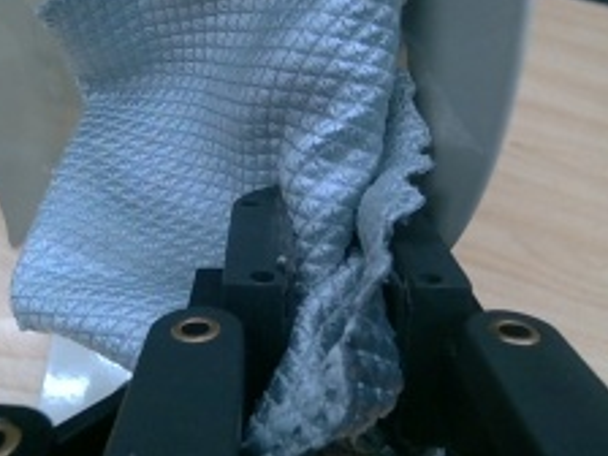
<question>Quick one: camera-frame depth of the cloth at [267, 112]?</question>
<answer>0.103 meters</answer>
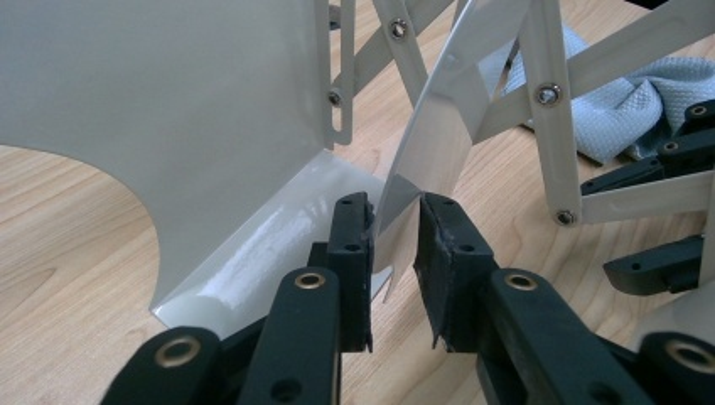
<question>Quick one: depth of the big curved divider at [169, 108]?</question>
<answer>0.139 meters</answer>
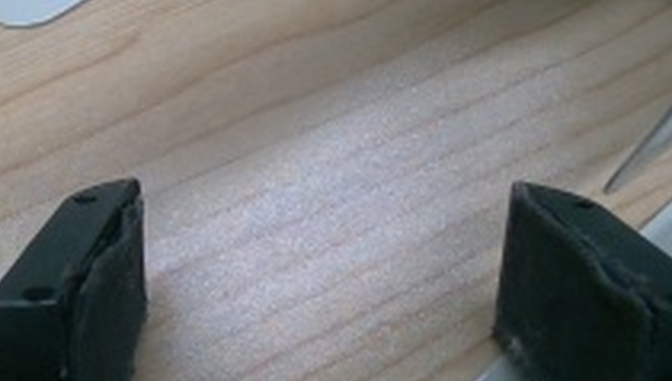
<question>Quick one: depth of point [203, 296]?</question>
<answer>0.109 meters</answer>
